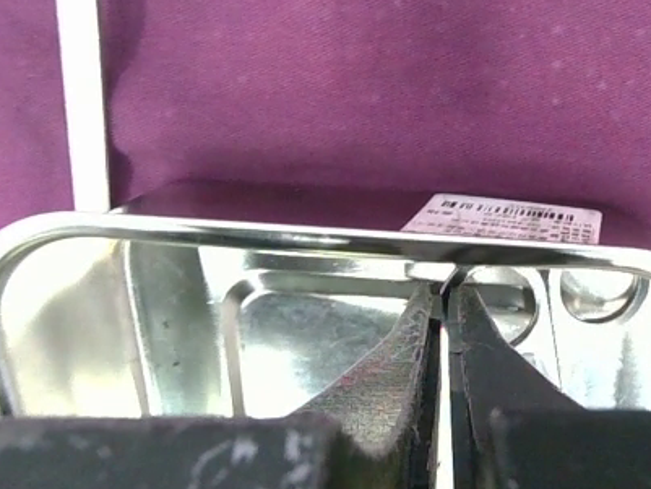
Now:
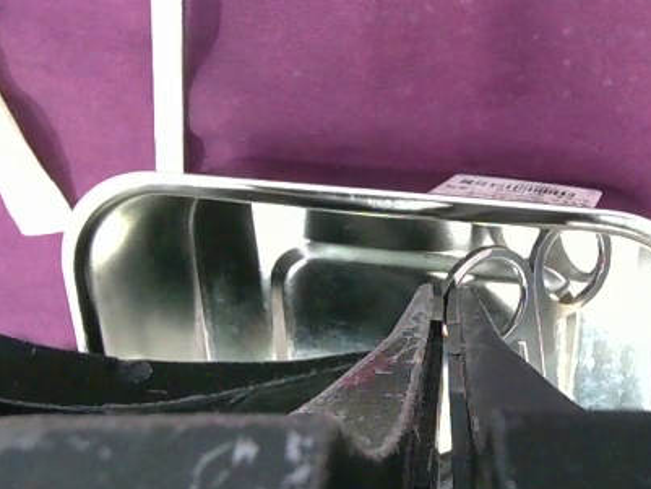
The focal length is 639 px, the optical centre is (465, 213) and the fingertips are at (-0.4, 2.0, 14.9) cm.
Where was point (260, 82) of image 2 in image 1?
[198, 89]
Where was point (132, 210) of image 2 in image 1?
[49, 248]
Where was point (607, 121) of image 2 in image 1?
[602, 129]
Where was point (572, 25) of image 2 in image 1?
[562, 22]
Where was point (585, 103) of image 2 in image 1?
[577, 109]
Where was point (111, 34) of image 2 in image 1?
[7, 34]
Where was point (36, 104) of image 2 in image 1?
out of view
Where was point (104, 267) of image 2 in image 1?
[19, 317]
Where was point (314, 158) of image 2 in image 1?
[266, 177]
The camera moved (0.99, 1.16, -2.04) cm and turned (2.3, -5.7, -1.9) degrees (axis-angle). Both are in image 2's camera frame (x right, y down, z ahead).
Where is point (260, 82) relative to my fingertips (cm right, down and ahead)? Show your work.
Same point in image 1: (198, 89)
Lens distortion: small
Without the rotation = (198, 89) rotated by (-2.3, 5.7, 1.9) degrees = (275, 112)
Shift in y = 112 - 82 = 30 px
Pixels from centre = 112 - 213 = -101 px
Depth = (focal length * move down - pixels from centre * move ahead) / shift = (639 * 1.16 - (-101) * (-2.04)) / 30 = (741.24 - 206.04) / 30 = 535.2 / 30 = 17.8 cm
Right of the camera = (x - centre x) * depth / focal length = (260 - 465) * 17.8 / 639 = -5.7 cm
Down from the camera = (y - centre y) * depth / focal length = (82 - 213) * 17.8 / 639 = -3.6 cm
From the fingertips = (right, down, depth) - fingertips = (-5.7, -3.6, 17.8) - (-0.4, 2.0, 14.9) = (-5.3, -5.6, 2.9) cm
Between the fingers? no
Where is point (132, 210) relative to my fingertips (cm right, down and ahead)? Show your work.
Same point in image 1: (49, 248)
Lens distortion: small
Without the rotation = (49, 248) rotated by (-2.3, 5.7, 1.9) degrees = (132, 259)
Shift in y = 259 - 210 = 49 px
Pixels from centre = 259 - 213 = 46 px
Depth = (focal length * move down - pixels from centre * move ahead) / shift = (639 * 1.16 - 46 * (-2.04)) / 49 = (741.24 - (-93.84)) / 49 = 835.08 / 49 = 17.0 cm
Right of the camera = (x - centre x) * depth / focal length = (132 - 465) * 17.0 / 639 = -8.9 cm
Down from the camera = (y - centre y) * depth / focal length = (210 - 213) * 17.0 / 639 = -0.1 cm
From the fingertips = (right, down, depth) - fingertips = (-8.9, -0.1, 17.0) - (-0.4, 2.0, 14.9) = (-8.5, -2.1, 2.1) cm
Between the fingers? no
